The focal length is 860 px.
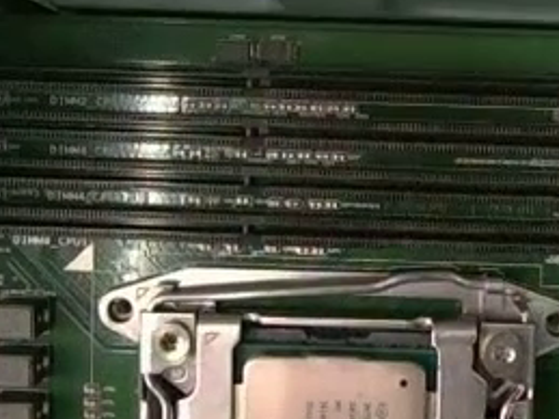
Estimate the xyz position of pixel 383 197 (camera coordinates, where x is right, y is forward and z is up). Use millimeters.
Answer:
(22, 181, 3)

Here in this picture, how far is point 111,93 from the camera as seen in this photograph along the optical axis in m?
0.185

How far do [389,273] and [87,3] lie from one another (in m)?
0.085

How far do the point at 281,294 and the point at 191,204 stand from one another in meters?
0.027

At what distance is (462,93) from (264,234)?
0.051 meters

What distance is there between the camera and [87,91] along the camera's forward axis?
186mm

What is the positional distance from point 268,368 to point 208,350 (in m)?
0.013

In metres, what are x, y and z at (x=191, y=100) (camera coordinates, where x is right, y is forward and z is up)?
(-0.018, 0.183, 0.023)

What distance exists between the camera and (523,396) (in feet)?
0.585

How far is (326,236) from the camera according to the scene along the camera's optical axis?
0.183 meters

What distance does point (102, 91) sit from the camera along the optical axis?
18.6cm

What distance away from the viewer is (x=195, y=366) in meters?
0.186

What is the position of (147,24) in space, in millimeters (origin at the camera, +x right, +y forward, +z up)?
(-28, 183, 39)

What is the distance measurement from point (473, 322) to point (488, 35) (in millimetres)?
60

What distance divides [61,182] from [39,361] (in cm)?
3.9

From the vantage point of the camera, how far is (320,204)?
18.3 centimetres

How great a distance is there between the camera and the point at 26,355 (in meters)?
0.190

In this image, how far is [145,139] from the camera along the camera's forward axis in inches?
7.31
